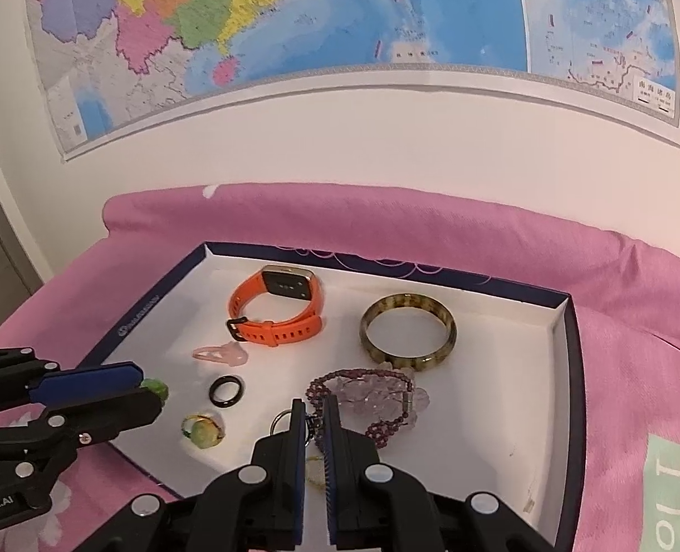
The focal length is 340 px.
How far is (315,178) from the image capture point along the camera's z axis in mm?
336

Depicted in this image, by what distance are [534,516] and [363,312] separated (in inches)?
6.64

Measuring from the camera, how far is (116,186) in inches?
19.47

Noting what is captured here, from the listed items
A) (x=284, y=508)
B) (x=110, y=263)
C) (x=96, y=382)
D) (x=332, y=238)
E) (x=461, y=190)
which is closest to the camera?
(x=284, y=508)

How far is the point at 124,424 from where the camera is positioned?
11.3 cm

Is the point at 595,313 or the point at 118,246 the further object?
the point at 118,246

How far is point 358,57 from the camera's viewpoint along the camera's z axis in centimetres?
24.5

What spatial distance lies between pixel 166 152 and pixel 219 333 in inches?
11.93

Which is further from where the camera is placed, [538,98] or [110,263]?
[110,263]

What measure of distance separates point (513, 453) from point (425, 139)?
240mm

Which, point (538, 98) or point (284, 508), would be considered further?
point (538, 98)

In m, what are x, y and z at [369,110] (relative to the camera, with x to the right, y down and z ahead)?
(0.028, -0.145, 0.272)

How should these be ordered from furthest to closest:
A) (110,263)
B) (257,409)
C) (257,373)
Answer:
(110,263) → (257,373) → (257,409)

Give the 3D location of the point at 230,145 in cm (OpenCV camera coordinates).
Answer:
(-11.9, -15.1, 35.3)

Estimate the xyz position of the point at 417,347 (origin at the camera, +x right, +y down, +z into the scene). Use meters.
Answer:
(0.049, 0.043, 0.206)

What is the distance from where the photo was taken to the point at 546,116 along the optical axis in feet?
0.684

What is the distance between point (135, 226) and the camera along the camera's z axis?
1.506 ft

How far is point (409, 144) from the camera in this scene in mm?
276

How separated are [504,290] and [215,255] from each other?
0.787 feet

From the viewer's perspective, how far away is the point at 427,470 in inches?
5.58

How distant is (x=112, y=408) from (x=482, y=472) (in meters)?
0.173

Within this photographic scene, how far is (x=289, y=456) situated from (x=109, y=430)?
8.2 centimetres

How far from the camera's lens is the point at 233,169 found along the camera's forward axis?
14.61 inches
